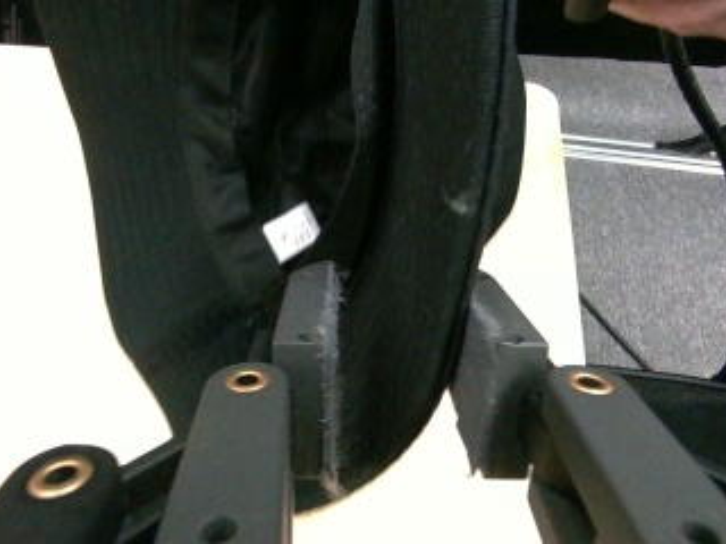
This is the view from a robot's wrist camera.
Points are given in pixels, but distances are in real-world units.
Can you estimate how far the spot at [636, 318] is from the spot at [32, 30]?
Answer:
1429 mm
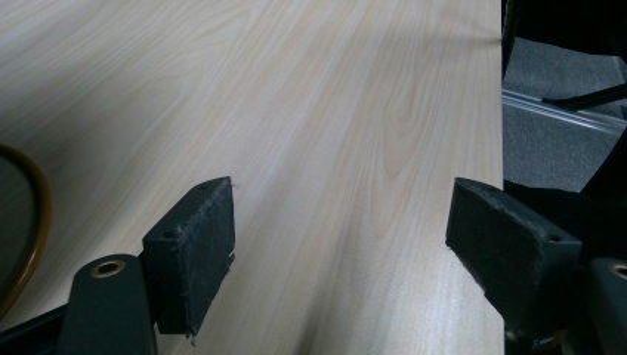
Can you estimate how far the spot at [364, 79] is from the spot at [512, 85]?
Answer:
1349 mm
